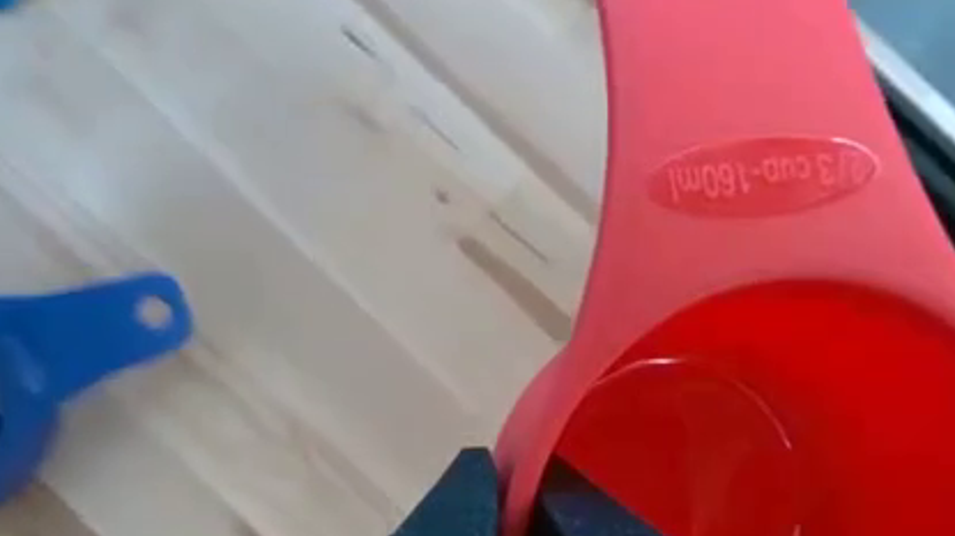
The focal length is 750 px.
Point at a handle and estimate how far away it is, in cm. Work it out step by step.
Position in the image: (88, 330)
Endpoints: (66, 292), (78, 393)
Span in the image = sqrt((78 - 66)^2 + (393 - 292)^2) = 102 px
Actual span ≈ 3.4 cm
Distance from the camera = focal length * actual span / span in the image = 750 * 3.4 / 102 = 25.0 cm
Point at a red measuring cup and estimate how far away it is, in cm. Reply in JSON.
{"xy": [788, 392], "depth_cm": 12.7}
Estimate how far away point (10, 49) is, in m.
0.299
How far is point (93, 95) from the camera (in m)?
0.299
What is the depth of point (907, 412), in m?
0.111
